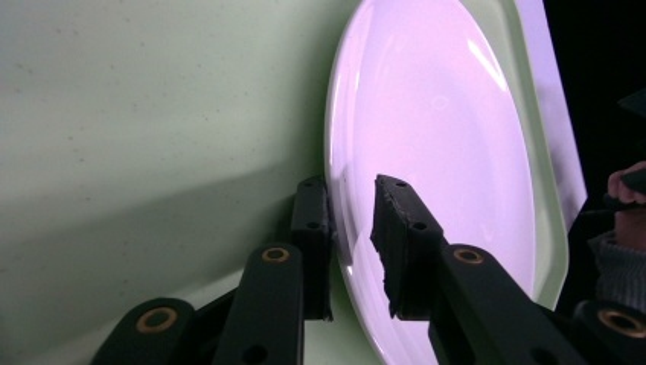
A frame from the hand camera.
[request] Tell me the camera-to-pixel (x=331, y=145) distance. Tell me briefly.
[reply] The depth of pixel (x=331, y=145) is 95 millimetres.
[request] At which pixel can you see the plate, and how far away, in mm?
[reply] (x=442, y=114), 185 millimetres
